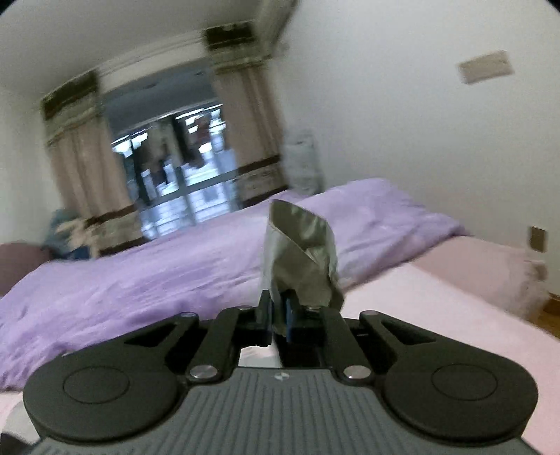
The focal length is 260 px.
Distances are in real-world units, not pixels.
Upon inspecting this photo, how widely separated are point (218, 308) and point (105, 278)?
62.1 cm

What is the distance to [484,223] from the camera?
905 millimetres

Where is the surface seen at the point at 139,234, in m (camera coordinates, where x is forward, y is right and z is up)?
(2.161, -1.327, 0.001)

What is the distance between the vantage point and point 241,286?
0.473 meters

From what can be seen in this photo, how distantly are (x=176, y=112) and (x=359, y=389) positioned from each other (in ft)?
11.031

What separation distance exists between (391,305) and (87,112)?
2.976 metres

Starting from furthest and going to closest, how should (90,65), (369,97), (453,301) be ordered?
(90,65) > (369,97) > (453,301)

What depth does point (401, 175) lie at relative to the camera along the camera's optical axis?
135.6 centimetres

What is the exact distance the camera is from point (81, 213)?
2.030 m

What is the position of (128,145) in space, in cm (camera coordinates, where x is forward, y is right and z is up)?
(265.2, -188.7, 109.5)

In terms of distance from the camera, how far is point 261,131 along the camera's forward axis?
95.77 inches

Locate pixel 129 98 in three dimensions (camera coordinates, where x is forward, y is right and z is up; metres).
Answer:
(2.324, -1.772, 1.568)

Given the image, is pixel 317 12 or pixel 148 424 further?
pixel 317 12

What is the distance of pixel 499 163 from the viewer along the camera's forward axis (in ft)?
2.405

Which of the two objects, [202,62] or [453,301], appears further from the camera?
[202,62]

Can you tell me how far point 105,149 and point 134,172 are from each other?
2.558 ft

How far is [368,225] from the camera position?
612 mm

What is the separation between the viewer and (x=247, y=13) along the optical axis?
2.005 meters

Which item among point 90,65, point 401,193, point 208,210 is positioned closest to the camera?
point 401,193

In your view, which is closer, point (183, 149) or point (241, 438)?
point (241, 438)

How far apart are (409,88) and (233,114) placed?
178.2cm

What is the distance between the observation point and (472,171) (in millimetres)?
883

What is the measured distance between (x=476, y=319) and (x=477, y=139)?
0.903 meters
